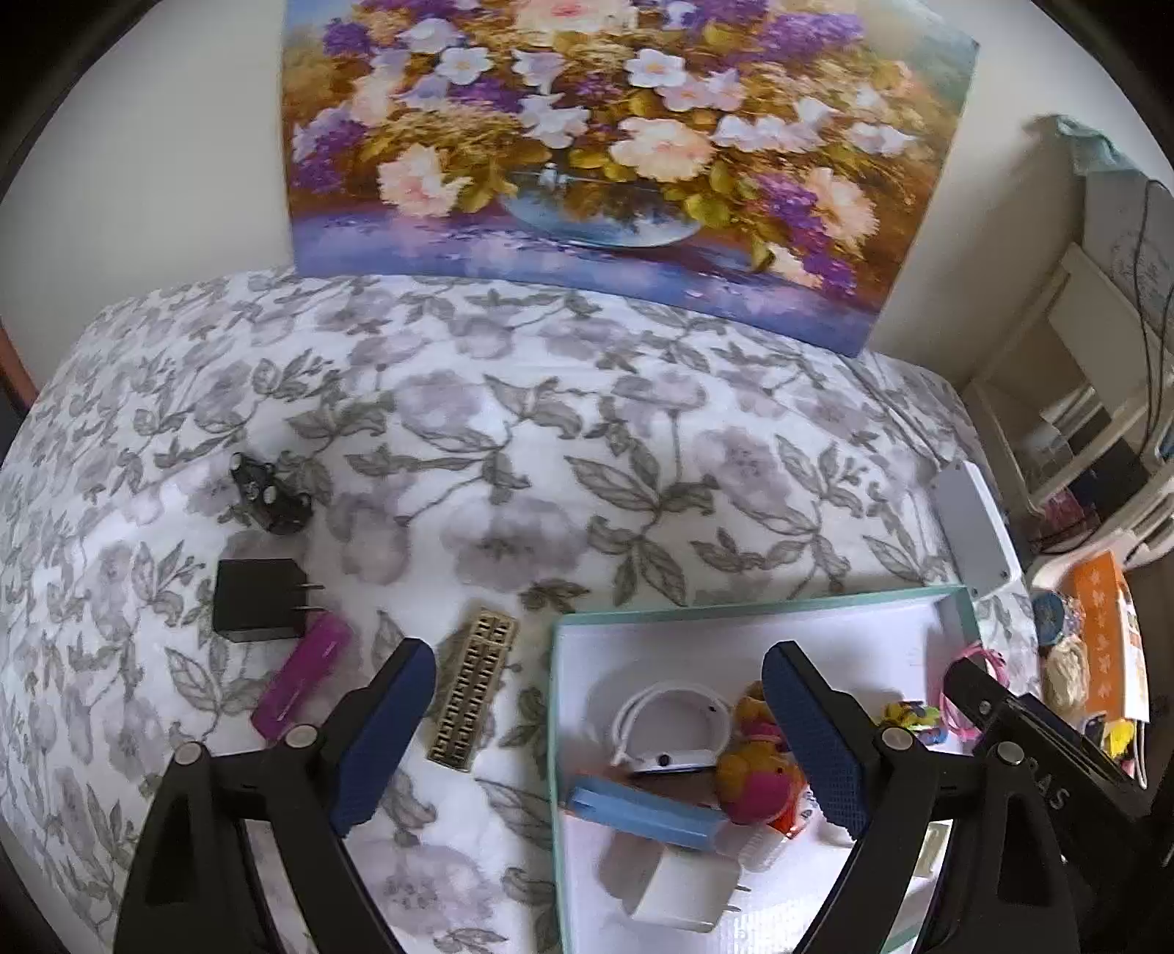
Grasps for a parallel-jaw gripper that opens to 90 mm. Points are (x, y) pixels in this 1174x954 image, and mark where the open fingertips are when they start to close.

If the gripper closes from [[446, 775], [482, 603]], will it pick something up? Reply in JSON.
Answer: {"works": true}

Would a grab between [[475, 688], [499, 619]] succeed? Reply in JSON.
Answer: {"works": false, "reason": "too_narrow"}

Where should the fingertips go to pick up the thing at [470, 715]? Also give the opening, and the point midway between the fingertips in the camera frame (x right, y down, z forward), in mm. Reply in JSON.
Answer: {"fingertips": [[434, 676], [517, 705]], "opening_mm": 43, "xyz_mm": [-58, 85, 202]}

